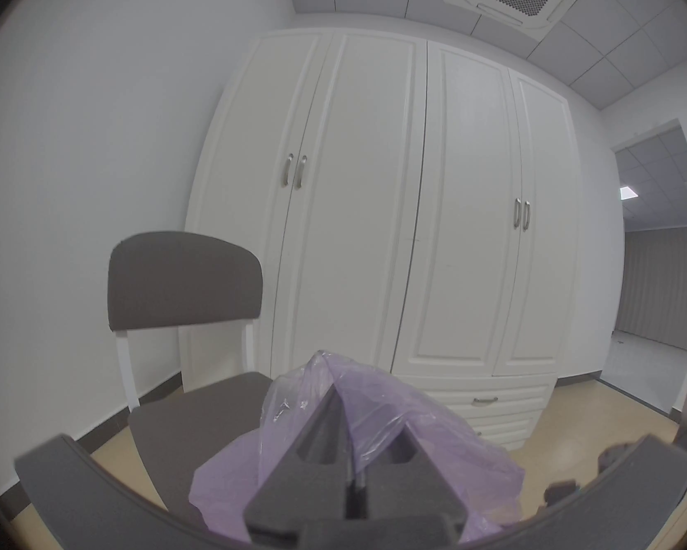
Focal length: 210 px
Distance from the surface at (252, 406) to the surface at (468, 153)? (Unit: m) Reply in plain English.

From the surface at (468, 153) to the surface at (252, 406) it is 0.966 meters.

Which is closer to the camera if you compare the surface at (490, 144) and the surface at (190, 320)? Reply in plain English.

Weighing the surface at (490, 144) against the surface at (190, 320) for camera distance, the nearer is the surface at (190, 320).

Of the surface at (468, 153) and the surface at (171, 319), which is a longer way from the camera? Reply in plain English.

When the surface at (468, 153) and the surface at (171, 319) are compared by camera distance, the farther is the surface at (468, 153).

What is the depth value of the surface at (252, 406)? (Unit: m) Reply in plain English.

The depth of the surface at (252, 406) is 0.416 meters.

